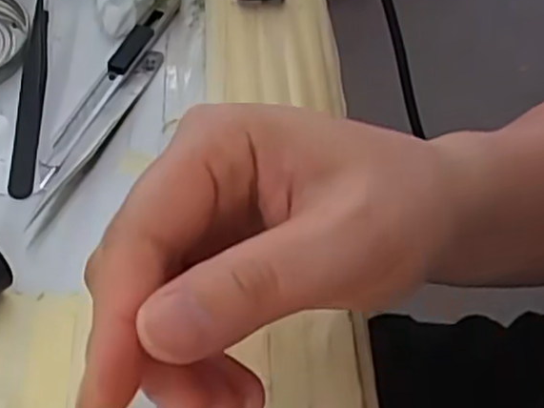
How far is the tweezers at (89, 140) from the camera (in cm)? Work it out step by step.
Edges: (157, 51), (24, 236)
Physical size parallel to the image plane: about 10.0 cm
Apparent size = sqrt((157 - 24)^2 + (236 - 51)^2) = 228 px
Focal length: about 710 px
Depth = focal length * physical size / apparent size = 710 * 10.0 / 228 = 31.1 cm
